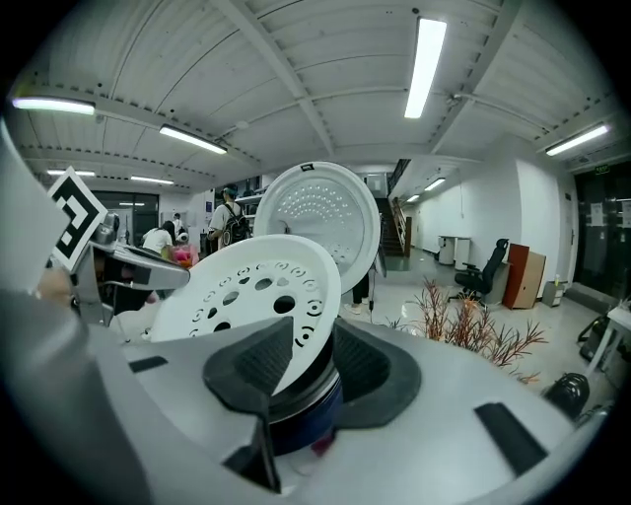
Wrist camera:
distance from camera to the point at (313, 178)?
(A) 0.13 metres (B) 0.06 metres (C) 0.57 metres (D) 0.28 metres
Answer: (D)
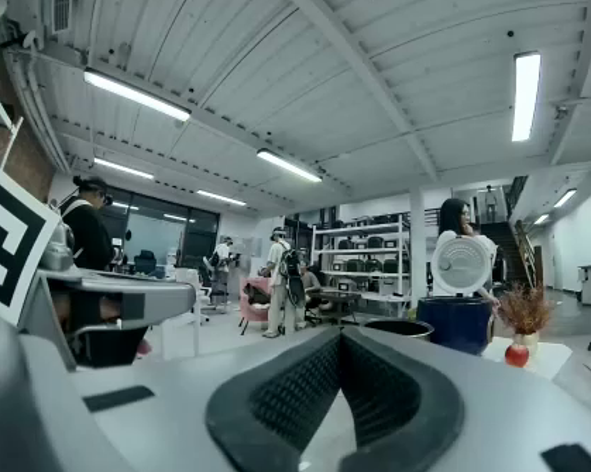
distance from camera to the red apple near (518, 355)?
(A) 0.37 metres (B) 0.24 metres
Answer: (A)
